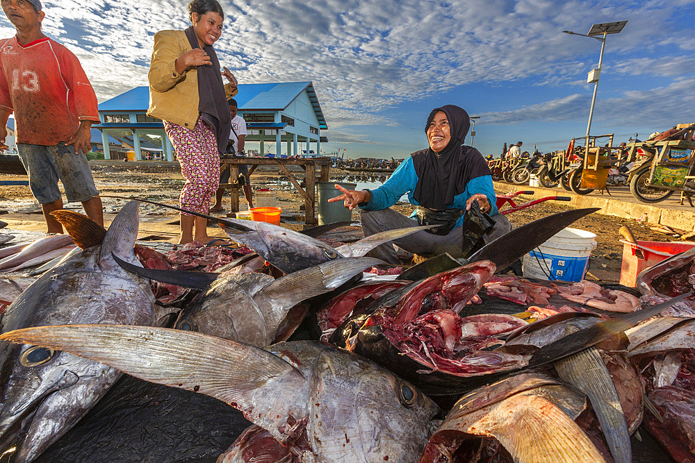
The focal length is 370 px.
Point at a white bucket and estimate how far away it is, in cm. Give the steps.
Pixel: (561, 256)
Edge pixels: (523, 273), (595, 241)
Apparent size = √((595 - 523)² + (273 - 241)²) = 79 px
True size ≈ 34.0 cm
Depth = focal length · true size / apparent size = 370 · 34.0 / 79 = 159.2 cm
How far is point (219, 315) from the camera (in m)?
0.92
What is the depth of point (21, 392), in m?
0.76
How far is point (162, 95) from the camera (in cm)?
170.5
